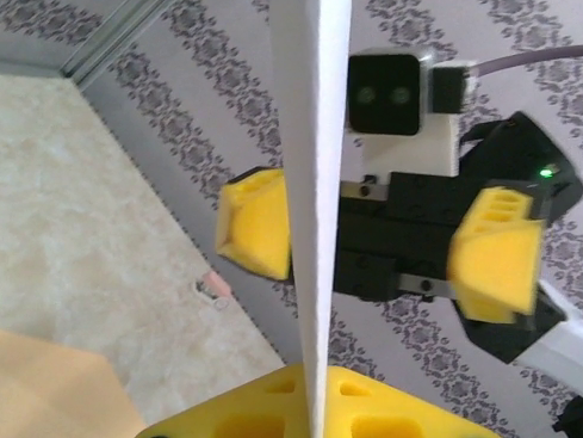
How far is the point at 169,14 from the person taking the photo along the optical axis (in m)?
0.779

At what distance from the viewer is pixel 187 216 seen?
846 mm

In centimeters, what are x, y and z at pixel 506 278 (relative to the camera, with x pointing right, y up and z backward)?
(7.5, -2.1, -16.0)

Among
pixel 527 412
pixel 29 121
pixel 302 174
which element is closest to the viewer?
pixel 302 174

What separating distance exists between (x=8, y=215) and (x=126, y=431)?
10.24 inches

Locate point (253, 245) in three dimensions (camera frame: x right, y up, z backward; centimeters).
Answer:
(-1.7, -1.2, -21.2)

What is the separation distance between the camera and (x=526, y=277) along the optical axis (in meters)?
0.162

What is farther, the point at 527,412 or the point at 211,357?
the point at 527,412

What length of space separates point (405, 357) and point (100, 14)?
75.4 centimetres

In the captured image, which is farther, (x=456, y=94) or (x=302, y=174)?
(x=456, y=94)

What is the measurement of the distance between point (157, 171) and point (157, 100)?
0.399 feet

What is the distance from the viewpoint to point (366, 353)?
823mm

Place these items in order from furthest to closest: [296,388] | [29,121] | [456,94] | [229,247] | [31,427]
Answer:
[29,121] → [31,427] → [456,94] → [229,247] → [296,388]

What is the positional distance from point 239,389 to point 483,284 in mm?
108

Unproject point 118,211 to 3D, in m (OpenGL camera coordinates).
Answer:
(-0.244, 0.010, -0.675)

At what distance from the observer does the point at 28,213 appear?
539mm

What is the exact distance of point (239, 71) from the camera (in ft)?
2.534

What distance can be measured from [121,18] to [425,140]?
69.5 cm

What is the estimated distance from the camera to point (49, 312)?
0.486 metres

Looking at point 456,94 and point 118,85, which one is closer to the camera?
point 456,94

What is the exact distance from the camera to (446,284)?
23.8 cm

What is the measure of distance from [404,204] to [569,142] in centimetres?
57.1

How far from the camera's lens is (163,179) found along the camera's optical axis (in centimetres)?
84.3
